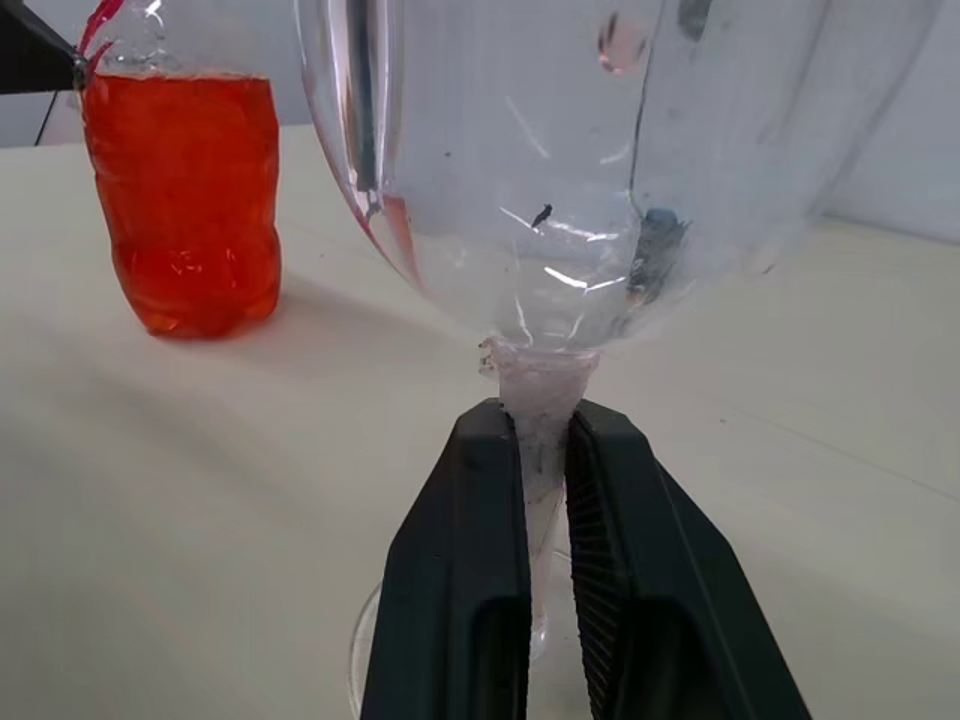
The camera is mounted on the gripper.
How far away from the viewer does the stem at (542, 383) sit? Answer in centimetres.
8.4 cm

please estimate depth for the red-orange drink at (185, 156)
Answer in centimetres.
21.4 cm

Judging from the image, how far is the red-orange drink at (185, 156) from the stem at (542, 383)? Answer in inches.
7.5 in

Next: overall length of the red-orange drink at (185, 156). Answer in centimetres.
9.8 cm

